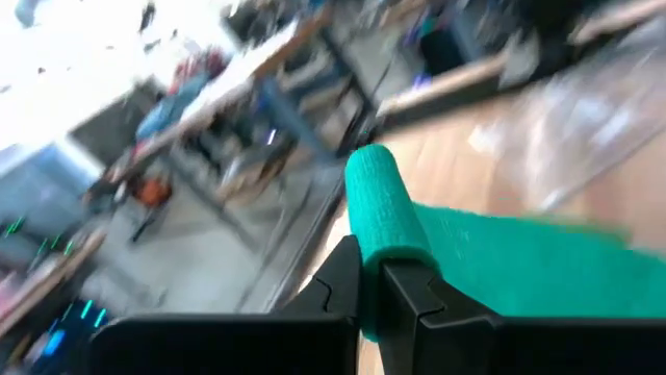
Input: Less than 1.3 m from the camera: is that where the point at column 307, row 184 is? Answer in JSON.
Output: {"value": false}
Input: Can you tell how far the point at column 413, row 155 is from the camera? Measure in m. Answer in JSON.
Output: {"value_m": 0.63}
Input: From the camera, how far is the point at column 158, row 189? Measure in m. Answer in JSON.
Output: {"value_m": 4.83}
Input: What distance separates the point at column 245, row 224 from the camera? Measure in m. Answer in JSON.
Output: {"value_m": 3.02}
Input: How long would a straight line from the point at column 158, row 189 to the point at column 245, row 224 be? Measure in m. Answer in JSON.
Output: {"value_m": 2.53}
